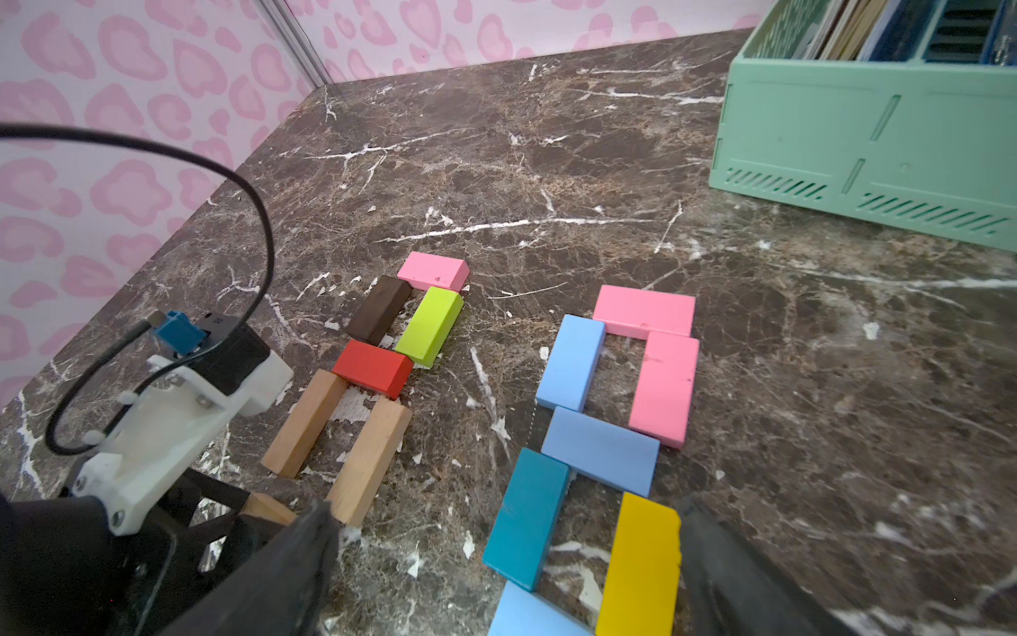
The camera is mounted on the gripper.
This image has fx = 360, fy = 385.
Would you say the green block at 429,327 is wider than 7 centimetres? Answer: no
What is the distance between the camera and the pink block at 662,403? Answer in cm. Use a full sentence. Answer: The range from the camera to the pink block at 662,403 is 20.3 centimetres.
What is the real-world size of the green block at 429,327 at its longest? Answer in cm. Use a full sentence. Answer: The object referred to as the green block at 429,327 is roughly 6.1 centimetres long.
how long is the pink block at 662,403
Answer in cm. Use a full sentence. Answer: Along its longest axis, the pink block at 662,403 measures 6.0 centimetres.
